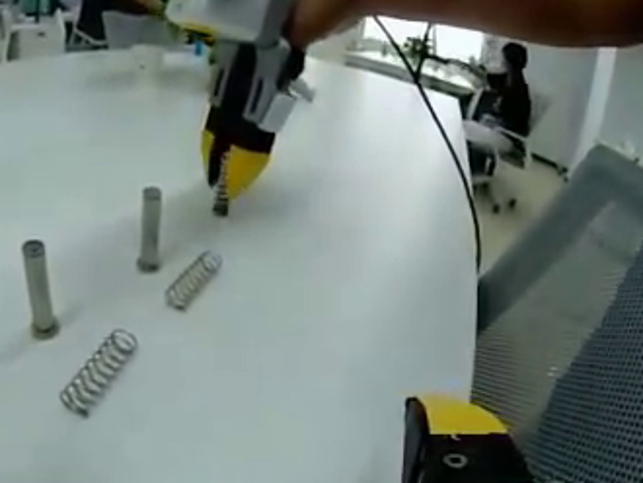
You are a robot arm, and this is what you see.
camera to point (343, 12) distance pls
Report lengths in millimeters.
281 millimeters
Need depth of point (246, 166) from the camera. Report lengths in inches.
12.3 inches
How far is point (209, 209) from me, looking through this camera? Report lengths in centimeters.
35.6 centimeters
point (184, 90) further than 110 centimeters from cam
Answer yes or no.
no
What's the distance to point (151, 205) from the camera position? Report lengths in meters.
0.236 meters
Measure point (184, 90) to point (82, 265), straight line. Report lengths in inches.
24.6 inches
